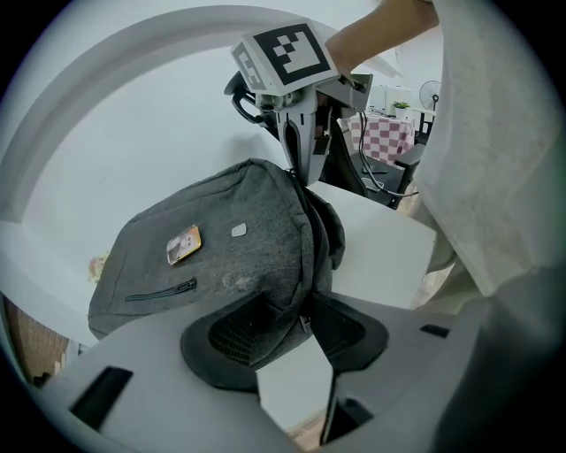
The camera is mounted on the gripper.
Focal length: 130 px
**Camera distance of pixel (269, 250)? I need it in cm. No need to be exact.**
12 centimeters.

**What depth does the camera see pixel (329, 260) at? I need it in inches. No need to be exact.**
5 inches.

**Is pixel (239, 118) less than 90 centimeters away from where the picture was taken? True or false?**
True.

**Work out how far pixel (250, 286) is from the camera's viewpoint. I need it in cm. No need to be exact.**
11 centimeters.

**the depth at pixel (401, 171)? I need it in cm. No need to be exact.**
63 centimeters.

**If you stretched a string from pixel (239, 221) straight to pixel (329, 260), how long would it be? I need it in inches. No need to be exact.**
4 inches.

